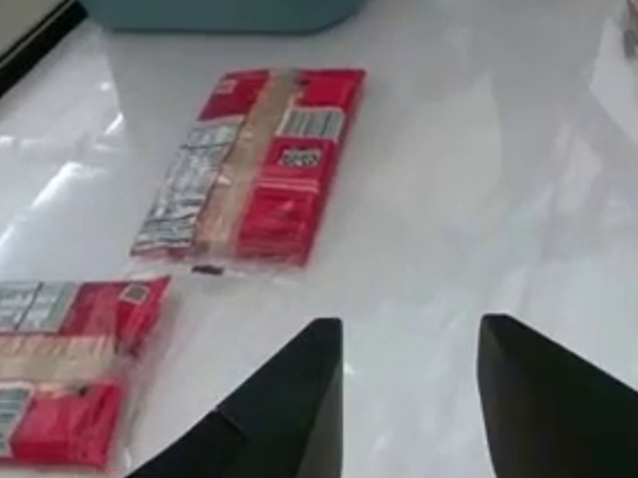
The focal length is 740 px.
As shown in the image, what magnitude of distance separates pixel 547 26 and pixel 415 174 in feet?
0.520

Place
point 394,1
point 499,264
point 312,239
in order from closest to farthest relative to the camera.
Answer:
point 499,264
point 312,239
point 394,1

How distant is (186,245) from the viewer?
0.397 meters

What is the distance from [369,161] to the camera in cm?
42.7

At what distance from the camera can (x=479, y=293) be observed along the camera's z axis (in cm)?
34.3

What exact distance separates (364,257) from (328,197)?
5.2 cm

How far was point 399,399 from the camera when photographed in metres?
0.315

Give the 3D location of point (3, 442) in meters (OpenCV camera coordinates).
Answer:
(-0.138, 0.089, 0.328)

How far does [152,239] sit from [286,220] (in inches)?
3.07

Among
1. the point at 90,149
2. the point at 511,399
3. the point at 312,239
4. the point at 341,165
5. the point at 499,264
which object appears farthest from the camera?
the point at 90,149

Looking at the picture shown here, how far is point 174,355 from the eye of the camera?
0.359 meters

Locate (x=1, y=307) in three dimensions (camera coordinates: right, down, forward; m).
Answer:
(-0.167, 0.036, 0.394)

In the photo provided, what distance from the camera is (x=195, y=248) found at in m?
0.396

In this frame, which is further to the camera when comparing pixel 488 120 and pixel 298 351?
pixel 488 120

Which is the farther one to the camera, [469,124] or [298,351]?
[469,124]

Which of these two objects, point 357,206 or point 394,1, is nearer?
point 357,206

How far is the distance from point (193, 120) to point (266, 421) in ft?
1.453

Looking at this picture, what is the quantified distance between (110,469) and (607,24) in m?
0.391

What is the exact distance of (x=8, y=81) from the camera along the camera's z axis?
1.904ft

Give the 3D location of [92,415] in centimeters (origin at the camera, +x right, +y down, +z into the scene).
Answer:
(-9.9, 7.7, 32.7)

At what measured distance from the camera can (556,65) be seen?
0.449 meters

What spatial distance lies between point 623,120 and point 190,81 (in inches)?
11.51

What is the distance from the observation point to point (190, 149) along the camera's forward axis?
45.3 cm
